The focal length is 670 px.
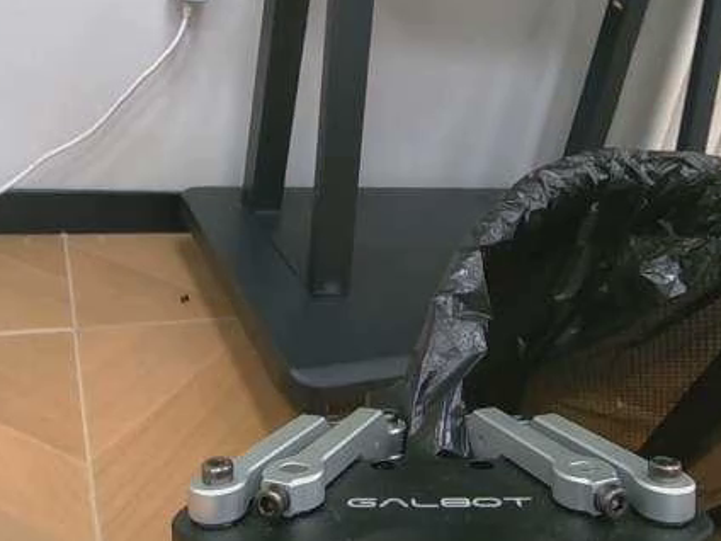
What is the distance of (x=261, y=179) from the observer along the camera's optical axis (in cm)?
81.4

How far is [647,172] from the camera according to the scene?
0.238m

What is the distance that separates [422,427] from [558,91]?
3.365 feet

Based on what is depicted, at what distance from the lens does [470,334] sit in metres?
0.206

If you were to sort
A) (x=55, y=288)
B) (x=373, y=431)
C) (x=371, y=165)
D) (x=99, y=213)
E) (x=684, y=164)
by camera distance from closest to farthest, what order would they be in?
(x=373, y=431), (x=684, y=164), (x=55, y=288), (x=99, y=213), (x=371, y=165)

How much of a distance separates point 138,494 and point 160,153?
1.625 feet

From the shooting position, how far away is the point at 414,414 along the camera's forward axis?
0.625 ft

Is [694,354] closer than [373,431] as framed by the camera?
No

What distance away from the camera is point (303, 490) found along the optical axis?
140 mm

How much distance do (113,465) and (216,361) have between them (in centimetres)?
17.0

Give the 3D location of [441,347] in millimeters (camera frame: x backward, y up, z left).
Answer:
(-202, -23, -24)

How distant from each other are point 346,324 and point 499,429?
0.466 m

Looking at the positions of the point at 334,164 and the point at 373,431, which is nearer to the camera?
the point at 373,431

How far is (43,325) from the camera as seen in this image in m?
0.699

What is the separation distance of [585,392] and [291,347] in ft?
1.138

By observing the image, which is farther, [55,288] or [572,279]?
[55,288]

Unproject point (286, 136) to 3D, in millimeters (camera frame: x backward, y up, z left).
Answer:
(-804, 160, 88)

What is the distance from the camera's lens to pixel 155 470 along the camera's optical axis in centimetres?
55.2

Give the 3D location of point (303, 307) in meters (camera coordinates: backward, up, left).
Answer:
(-0.650, -0.035, 0.054)

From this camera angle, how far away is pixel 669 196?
24.0cm

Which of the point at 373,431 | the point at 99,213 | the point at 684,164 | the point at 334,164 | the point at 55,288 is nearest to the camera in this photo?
the point at 373,431

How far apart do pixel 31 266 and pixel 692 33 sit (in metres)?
0.970

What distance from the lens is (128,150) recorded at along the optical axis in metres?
0.869
